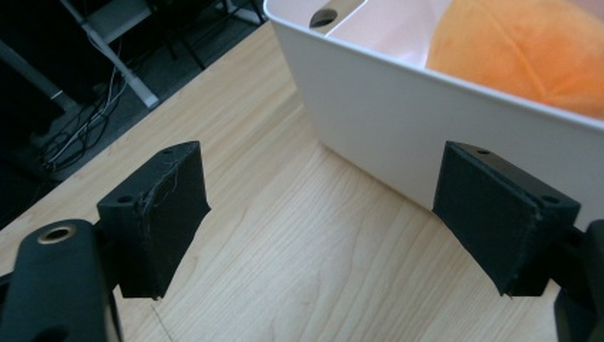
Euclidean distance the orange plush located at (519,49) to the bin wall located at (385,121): 8.0 cm
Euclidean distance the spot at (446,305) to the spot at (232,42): 164.4 cm
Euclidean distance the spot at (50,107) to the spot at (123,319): 194.7 cm
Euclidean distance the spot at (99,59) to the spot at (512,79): 202.1 cm
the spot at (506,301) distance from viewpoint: 20.7 cm
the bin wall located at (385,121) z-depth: 19.5 cm
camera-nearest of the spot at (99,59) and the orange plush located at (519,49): the orange plush located at (519,49)
